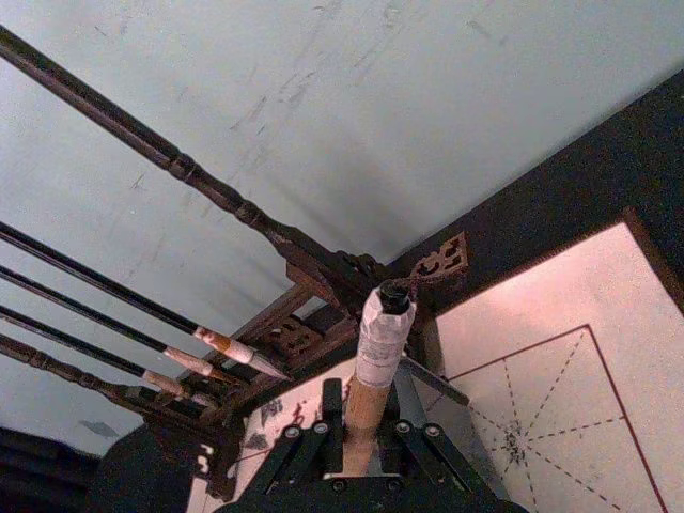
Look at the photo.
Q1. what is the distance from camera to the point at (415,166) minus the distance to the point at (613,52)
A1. 2.7in

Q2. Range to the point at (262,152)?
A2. 13.2in

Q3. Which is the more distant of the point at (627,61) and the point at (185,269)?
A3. the point at (185,269)

